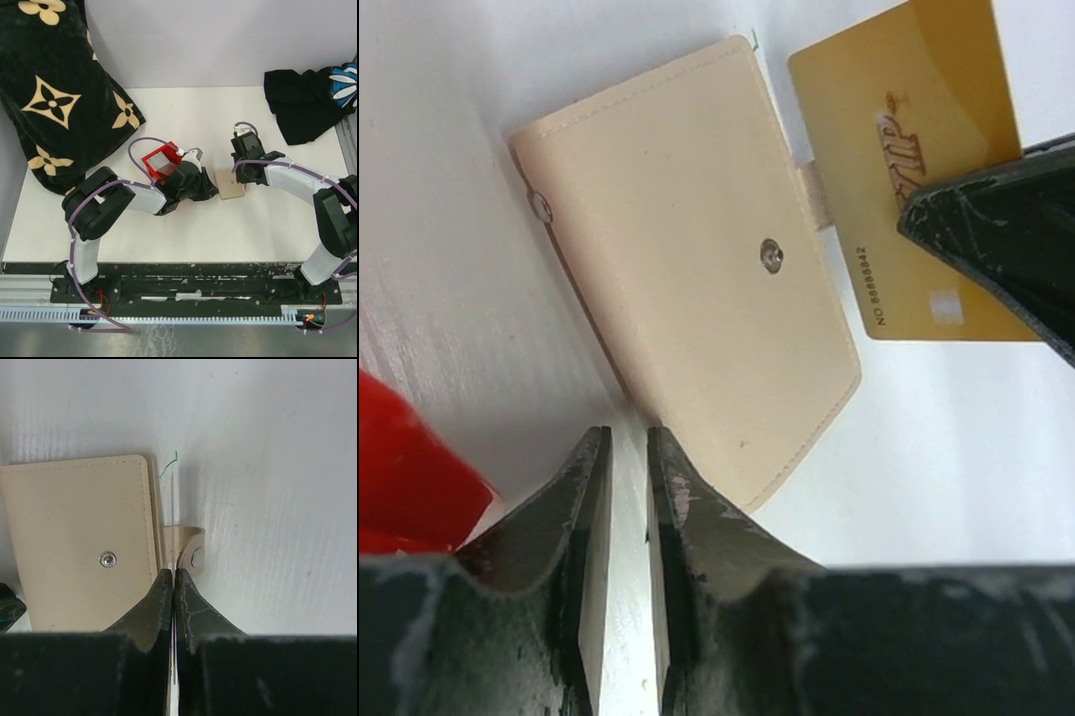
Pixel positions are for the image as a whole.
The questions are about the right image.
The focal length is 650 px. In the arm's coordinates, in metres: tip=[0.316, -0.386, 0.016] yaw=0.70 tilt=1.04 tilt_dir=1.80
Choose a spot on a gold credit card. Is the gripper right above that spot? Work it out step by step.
Gold credit card: at (911, 164)
Where the gripper would land: (610, 437)
Offset right in the picture ≈ 0.062 m
Offset up in the picture ≈ 0.066 m
Picture right, in the arm's axes = (cos(yaw), sin(yaw)) = (cos(0.70), sin(0.70)) = (0.765, 0.644)
Picture up, in the arm's axes = (-sin(yaw), cos(yaw)) = (-0.644, 0.765)
Move = offset right * picture right + offset up * picture up = 0.062 * (0.765, 0.644) + 0.066 * (-0.644, 0.765) = (0.005, 0.090) m
Goal = tip + move = (0.316, -0.386) + (0.005, 0.090) = (0.321, -0.296) m
Distance to move = sqrt(0.005^2 + 0.090^2) = 0.090 m
Lined up (within 0.02 m)? 0.090 >= 0.02, so no
